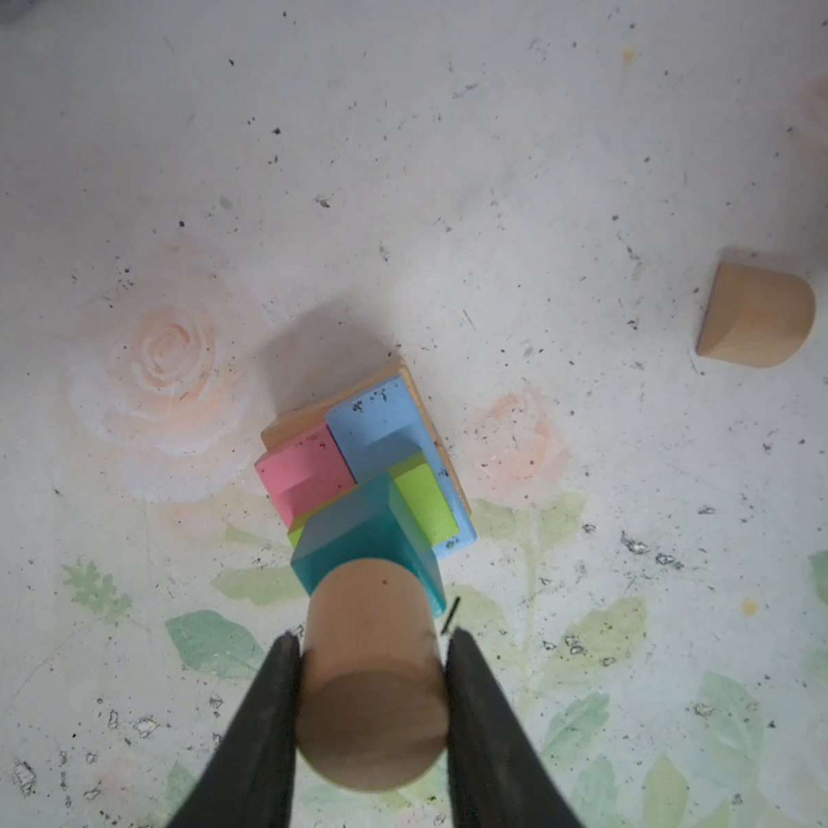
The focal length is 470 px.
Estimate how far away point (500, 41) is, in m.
0.176
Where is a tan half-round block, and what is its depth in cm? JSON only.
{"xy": [760, 306], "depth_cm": 17.3}
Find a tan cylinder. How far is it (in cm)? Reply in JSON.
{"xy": [370, 728], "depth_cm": 8.2}
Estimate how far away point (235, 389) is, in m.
0.199
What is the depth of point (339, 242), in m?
0.189
